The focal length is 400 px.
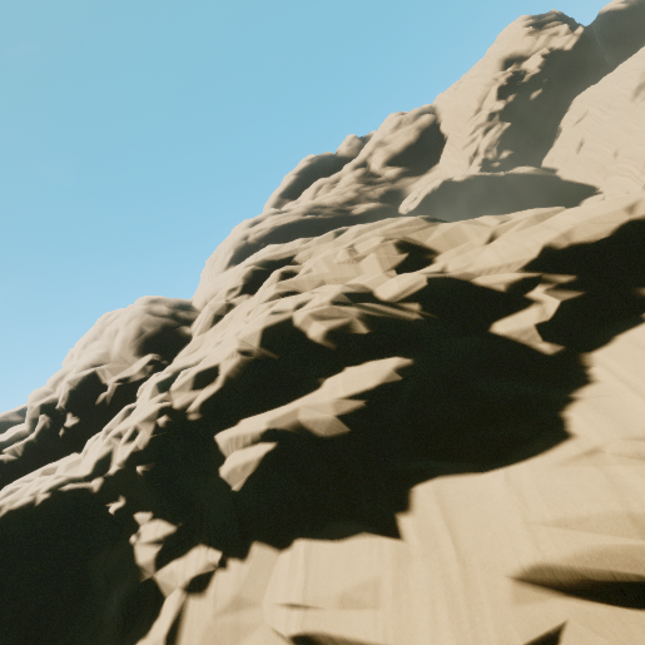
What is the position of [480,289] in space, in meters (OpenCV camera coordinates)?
(4.55, -0.98, 11.77)

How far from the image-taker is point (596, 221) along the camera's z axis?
11.5 metres

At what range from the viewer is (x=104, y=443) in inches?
551

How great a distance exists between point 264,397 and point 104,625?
716cm

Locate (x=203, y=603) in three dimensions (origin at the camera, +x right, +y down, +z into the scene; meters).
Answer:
(-2.78, 6.48, 9.58)

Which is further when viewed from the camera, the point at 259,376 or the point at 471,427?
the point at 259,376

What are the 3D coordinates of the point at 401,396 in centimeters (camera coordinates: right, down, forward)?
(187, 174, 978)

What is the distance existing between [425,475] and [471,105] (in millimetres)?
74886

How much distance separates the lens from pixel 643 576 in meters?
5.45

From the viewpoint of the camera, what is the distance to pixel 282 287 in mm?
17493

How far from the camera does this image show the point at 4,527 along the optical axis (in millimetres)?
12519

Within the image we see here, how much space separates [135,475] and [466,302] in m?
11.3

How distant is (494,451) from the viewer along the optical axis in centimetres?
835

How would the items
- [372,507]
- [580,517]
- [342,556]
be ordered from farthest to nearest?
[372,507], [342,556], [580,517]

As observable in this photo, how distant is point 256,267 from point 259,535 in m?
13.0

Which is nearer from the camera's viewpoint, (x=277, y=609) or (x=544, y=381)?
(x=277, y=609)

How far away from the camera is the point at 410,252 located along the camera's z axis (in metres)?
15.1

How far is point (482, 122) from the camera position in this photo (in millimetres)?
63150

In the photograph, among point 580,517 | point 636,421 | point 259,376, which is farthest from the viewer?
point 259,376

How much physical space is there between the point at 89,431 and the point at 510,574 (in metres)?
18.5

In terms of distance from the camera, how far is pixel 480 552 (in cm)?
668

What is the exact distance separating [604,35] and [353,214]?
178ft

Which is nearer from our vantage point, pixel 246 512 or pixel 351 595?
pixel 351 595
